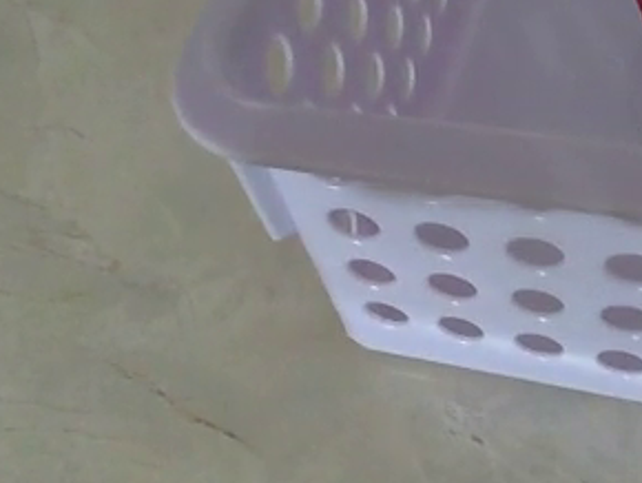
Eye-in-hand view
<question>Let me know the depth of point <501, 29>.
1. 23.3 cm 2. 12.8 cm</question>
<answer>1</answer>
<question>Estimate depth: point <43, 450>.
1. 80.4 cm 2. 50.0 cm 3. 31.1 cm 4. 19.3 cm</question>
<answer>4</answer>
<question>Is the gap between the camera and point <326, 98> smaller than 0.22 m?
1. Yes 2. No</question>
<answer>1</answer>
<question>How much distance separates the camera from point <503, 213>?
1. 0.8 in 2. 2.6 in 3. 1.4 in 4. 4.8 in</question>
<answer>4</answer>
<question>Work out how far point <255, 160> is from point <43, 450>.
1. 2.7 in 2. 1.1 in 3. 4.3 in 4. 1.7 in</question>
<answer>3</answer>
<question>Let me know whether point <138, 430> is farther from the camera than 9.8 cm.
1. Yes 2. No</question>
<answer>1</answer>
